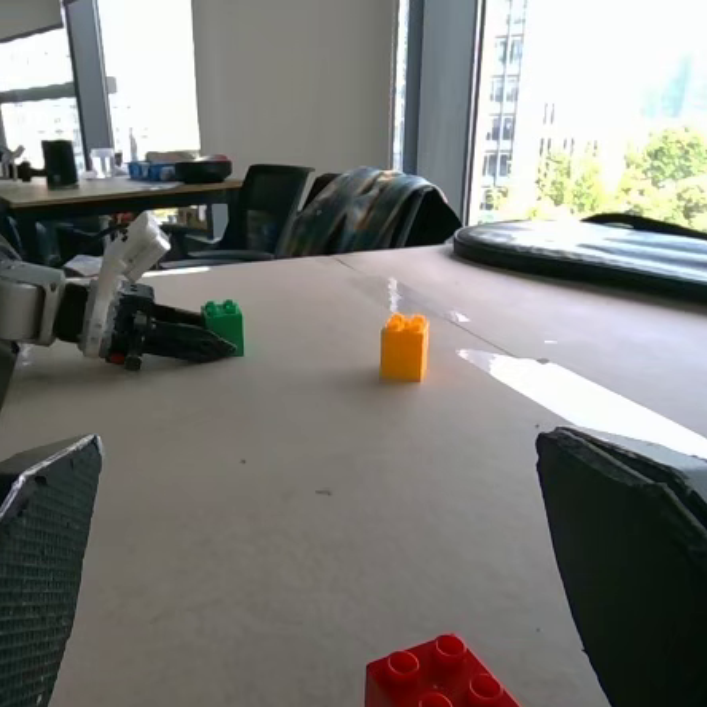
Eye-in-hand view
the yellow cube at <403, 344> overall length: 1.9 inches
the yellow cube at <403, 344> physical width: 1.2 inches
farther from lens, the red cube at <445, 704> or the green cube at <225, 327>: the green cube
